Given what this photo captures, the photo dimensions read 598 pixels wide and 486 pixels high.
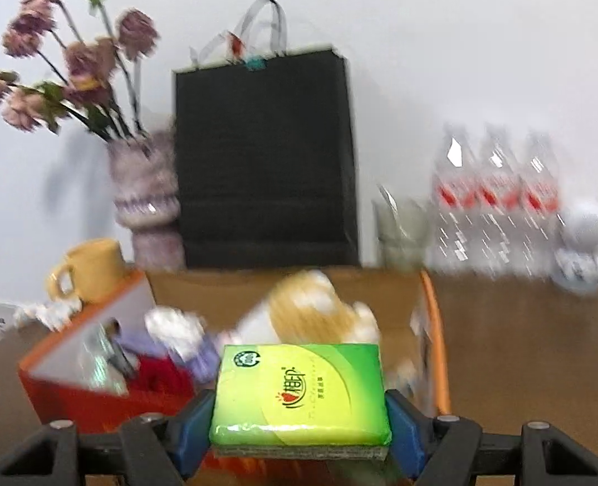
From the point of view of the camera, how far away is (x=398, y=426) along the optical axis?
0.353ft

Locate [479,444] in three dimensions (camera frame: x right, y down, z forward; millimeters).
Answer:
(40, 44, 78)

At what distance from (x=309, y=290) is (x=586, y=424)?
10.52 inches

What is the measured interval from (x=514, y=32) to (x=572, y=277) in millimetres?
377

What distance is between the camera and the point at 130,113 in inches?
25.86

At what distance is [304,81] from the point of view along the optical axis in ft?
1.684

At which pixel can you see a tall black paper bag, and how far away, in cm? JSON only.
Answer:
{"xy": [266, 155], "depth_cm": 55.7}

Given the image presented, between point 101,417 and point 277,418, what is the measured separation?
0.705ft

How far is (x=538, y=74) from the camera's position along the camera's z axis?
1.666 feet

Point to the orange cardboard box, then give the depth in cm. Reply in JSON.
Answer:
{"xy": [77, 389], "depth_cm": 25.7}

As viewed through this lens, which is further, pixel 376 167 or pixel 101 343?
pixel 376 167

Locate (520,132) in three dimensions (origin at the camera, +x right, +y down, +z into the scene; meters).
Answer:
(0.327, -0.174, 0.543)

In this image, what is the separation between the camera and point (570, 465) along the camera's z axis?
0.212 ft

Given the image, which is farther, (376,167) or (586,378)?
(376,167)

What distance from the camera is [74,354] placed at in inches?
13.75

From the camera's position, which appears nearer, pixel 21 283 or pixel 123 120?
pixel 123 120

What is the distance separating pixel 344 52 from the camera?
59.1cm

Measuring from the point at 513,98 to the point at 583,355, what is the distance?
37.7cm

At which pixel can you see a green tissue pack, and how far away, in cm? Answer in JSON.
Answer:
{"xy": [300, 389], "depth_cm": 12.8}

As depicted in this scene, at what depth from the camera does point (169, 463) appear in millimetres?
68
